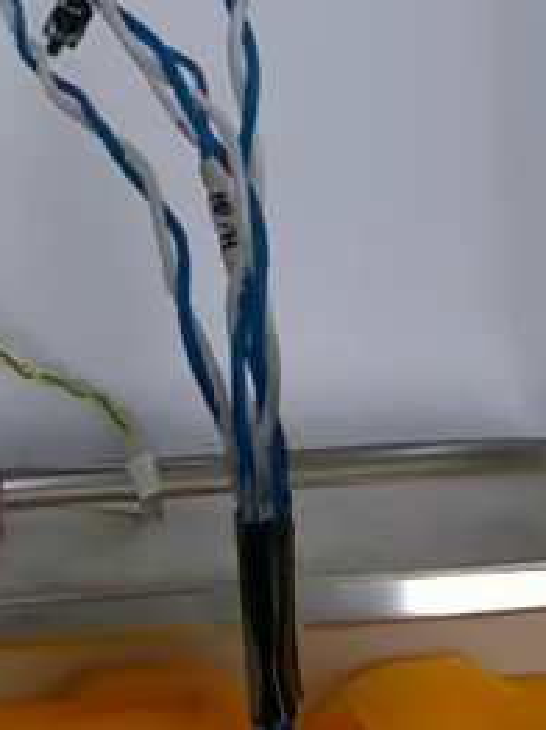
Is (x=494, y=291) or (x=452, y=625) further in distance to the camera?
(x=452, y=625)

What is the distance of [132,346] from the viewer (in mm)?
225

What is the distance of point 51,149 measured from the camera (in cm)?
20.6

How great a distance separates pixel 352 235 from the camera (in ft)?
0.704

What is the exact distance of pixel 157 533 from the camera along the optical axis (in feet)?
0.749

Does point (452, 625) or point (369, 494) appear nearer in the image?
point (369, 494)

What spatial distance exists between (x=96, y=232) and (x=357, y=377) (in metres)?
0.061

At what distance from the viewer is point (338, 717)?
258 mm

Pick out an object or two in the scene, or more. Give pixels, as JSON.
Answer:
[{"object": "blue-white cable", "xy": [243, 380]}]

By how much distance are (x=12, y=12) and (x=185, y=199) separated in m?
0.047

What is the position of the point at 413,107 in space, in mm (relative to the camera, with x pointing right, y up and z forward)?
(26, 48, 203)

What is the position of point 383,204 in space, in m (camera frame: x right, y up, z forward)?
(0.021, 0.031, 0.212)

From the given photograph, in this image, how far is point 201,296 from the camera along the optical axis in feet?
0.722

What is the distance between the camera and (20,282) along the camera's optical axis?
0.219 m

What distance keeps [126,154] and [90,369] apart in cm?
4.7

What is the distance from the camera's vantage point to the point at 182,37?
197 millimetres

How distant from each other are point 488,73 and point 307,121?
3.5cm

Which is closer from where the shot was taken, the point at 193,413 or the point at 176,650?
the point at 193,413
